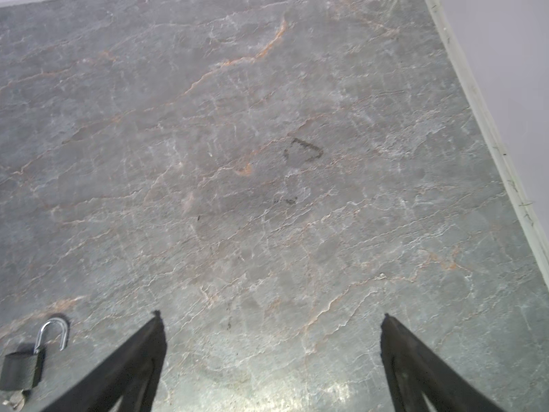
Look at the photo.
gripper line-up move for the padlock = Left by 24.4 centimeters and down by 15.1 centimeters
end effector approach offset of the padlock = 7.5 centimeters
